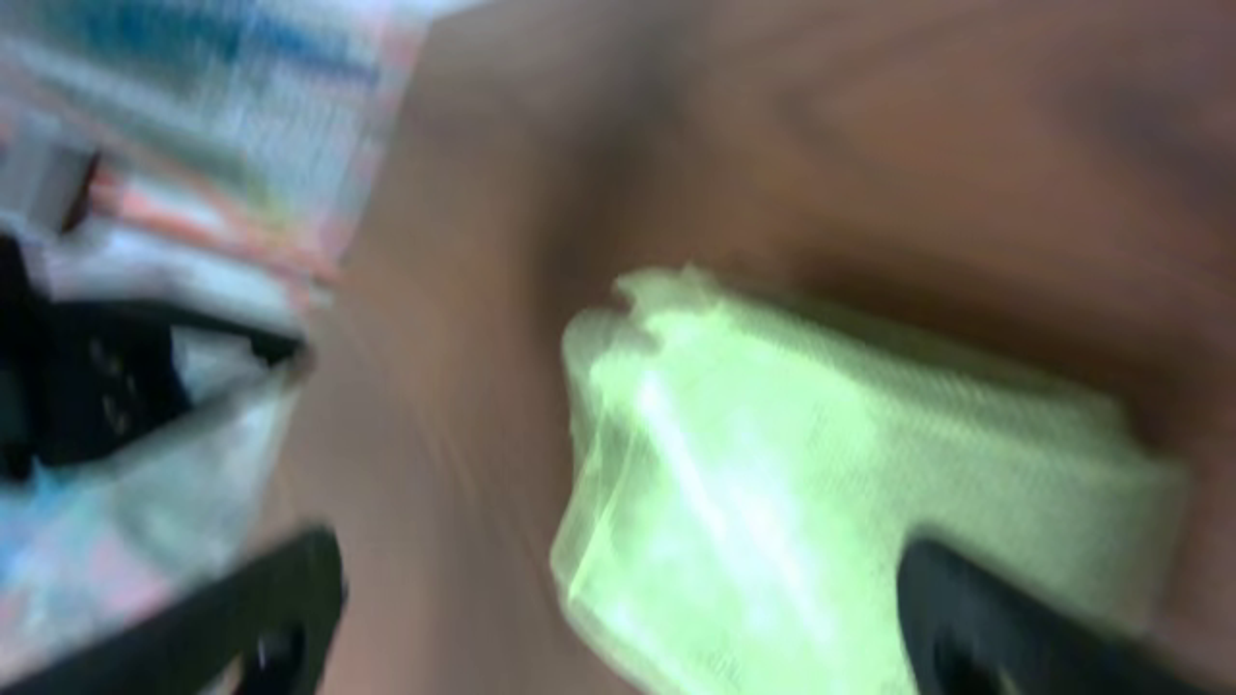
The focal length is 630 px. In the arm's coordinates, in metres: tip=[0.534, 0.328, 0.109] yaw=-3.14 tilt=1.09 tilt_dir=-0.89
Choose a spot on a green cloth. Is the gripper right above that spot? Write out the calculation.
Green cloth: at (792, 437)
Where the gripper would land: (939, 571)
Error right in the image ≈ -0.019 m
Error up in the image ≈ 0.034 m
Image right, in the arm's axes = (cos(yaw), sin(yaw)) = (cos(-3.14), sin(-3.14)) = (-1.000, -0.002)
Image up, in the arm's axes = (-sin(yaw), cos(yaw)) = (0.002, -1.000)
Move = error right · image right + error up · image up = -0.019 · (-1.000, -0.002) + 0.034 · (0.002, -1.000) = (0.019, -0.034) m
New position = tip + move = (0.534, 0.328) + (0.019, -0.034) = (0.553, 0.294) m
Distance to move = √(0.019² + (-0.034)²) = 0.039 m
Lined up (within 0.02 m)? 0.039 ≥ 0.02, so no
